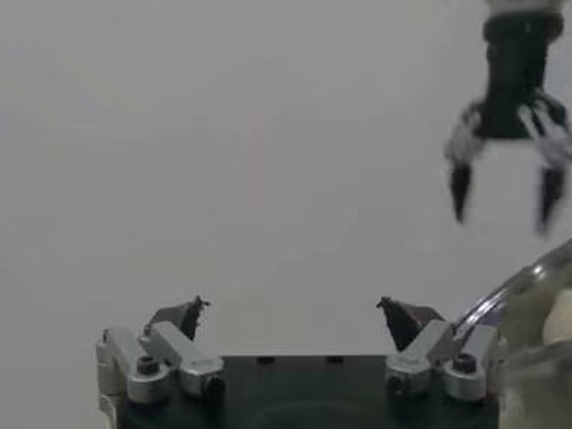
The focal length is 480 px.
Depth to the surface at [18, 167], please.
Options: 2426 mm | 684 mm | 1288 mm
684 mm
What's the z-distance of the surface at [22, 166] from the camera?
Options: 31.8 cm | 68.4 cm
68.4 cm
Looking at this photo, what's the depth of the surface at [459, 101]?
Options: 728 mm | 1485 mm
728 mm
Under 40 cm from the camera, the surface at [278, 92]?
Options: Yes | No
No
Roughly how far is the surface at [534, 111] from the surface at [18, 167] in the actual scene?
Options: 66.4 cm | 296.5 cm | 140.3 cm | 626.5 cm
66.4 cm
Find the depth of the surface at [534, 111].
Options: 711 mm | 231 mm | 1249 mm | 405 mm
405 mm
